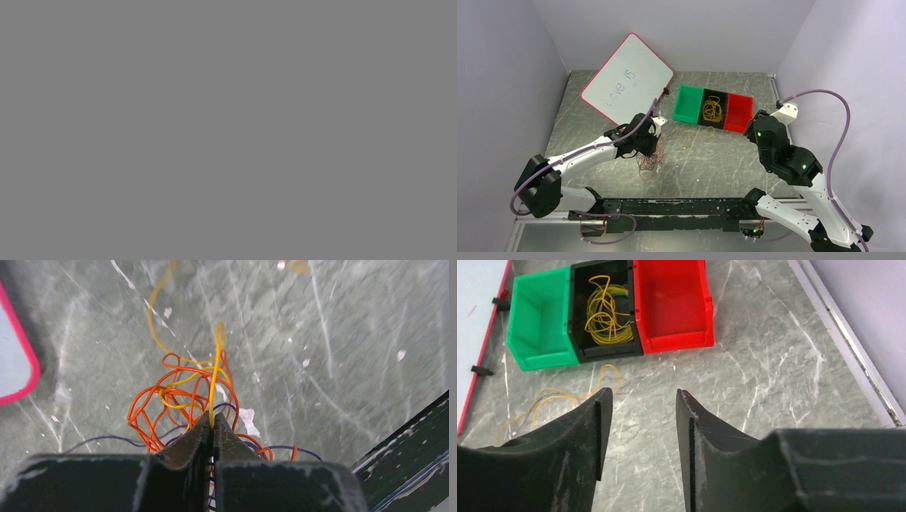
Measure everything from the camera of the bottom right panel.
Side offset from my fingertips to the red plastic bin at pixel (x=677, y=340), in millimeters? right: 44 mm
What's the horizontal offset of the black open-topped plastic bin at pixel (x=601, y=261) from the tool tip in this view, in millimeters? left: 93 mm
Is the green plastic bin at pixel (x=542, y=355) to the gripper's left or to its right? left
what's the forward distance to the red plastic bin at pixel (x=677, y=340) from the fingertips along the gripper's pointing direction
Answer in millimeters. 235 mm
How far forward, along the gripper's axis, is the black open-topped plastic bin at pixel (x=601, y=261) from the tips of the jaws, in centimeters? 37.3 cm
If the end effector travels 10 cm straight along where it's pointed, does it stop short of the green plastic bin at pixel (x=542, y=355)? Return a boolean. true
